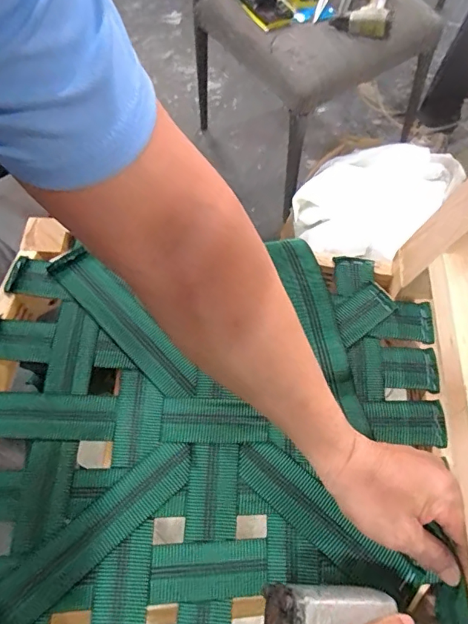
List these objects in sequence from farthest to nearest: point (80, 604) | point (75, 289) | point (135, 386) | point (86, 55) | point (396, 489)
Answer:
1. point (75, 289)
2. point (135, 386)
3. point (80, 604)
4. point (396, 489)
5. point (86, 55)

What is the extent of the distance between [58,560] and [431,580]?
1.054 ft

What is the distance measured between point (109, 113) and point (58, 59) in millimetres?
33

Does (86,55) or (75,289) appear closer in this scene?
(86,55)

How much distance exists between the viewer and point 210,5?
3.826 feet

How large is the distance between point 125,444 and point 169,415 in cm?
4.9

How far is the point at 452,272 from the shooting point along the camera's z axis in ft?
1.34

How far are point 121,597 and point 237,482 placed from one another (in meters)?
0.13

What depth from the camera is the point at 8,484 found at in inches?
16.99

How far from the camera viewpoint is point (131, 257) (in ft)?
1.01

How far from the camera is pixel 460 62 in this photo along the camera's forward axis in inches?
63.32

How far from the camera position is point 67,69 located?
0.23 metres

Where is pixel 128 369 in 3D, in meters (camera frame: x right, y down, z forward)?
(-0.108, 0.059, 0.482)

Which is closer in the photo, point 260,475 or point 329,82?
point 260,475

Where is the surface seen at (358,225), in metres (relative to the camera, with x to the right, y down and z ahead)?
(0.330, -0.228, 1.234)

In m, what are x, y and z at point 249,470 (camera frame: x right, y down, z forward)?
(0.015, 0.149, 0.435)

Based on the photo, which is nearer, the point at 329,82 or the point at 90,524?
the point at 90,524

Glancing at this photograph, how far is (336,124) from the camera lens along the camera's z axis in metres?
1.60

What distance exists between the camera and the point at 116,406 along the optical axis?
18.27 inches

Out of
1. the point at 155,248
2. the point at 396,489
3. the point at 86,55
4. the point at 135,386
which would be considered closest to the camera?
the point at 86,55

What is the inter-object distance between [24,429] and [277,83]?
93.9 cm

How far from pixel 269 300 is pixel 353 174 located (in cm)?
102.8

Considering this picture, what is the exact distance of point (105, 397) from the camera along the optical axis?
1.536 feet
